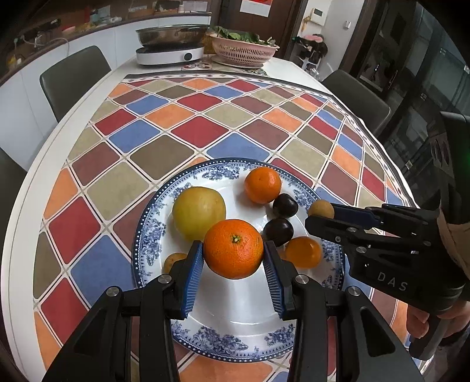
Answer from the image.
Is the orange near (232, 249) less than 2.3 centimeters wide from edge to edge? No.
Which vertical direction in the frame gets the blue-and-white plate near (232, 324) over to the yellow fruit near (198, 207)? up
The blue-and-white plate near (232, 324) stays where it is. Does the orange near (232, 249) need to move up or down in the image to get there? down
